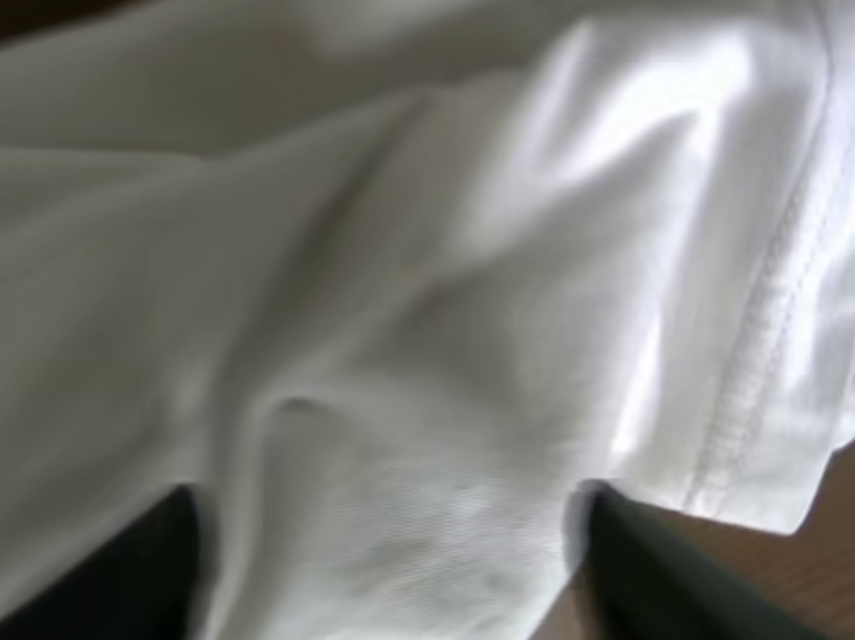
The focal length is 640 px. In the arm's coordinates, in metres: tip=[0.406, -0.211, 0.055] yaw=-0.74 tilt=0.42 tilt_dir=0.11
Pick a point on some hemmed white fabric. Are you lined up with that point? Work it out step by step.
Hemmed white fabric: pixel (434, 229)
Going straight down, the gripper lands at: (326, 406)
Offset right in the image ≈ 0.023 m
Offset up in the image ≈ 0.040 m
Image right, in the arm's axes = (cos(yaw), sin(yaw)) = (cos(-0.74), sin(-0.74)) = (0.738, -0.674)
Image up, in the arm's axes = (-sin(yaw), cos(yaw)) = (0.674, 0.738)
Move = offset right * image right + offset up * image up = 0.023 * (0.738, -0.674) + 0.040 * (0.674, 0.738) = (0.044, 0.014) m
New position = tip + move = (0.406, -0.211) + (0.044, 0.014) = (0.450, -0.197) m
Distance to move = sqrt(0.044^2 + 0.014^2) = 0.046 m
Lined up (within 0.02 m)? 0.046 >= 0.02, so no
